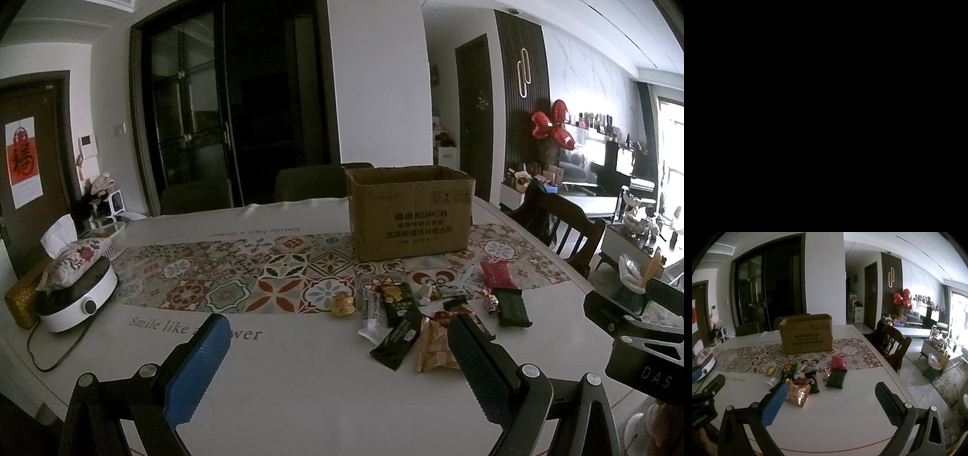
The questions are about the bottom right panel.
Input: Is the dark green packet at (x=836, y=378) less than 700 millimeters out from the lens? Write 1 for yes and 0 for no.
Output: 1
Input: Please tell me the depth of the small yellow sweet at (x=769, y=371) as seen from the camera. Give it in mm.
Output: about 342 millimeters
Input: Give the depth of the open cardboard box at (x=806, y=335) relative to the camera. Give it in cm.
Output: about 43.8 centimeters
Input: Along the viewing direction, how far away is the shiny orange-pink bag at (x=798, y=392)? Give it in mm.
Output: about 249 millimeters
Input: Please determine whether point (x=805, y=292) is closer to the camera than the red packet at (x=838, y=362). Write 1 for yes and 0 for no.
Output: 0
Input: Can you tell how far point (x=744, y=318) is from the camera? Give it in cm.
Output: about 146.0 centimeters
